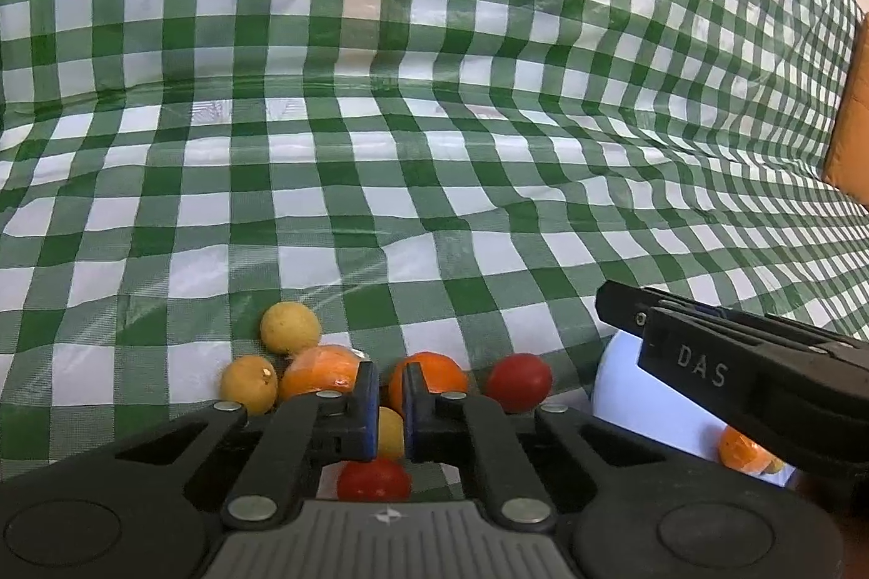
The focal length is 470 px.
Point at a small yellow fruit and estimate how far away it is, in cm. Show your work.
Pixel: (287, 329)
Opposite edges: (259, 328), (321, 328)
Size in the image = 321 - 259 = 62 px
Actual size: about 2.9 cm
Depth = focal length * actual size / size in the image = 470 * 2.9 / 62 = 22.0 cm
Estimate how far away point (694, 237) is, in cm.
36.5
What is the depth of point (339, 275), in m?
0.256
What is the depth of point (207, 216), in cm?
27.0
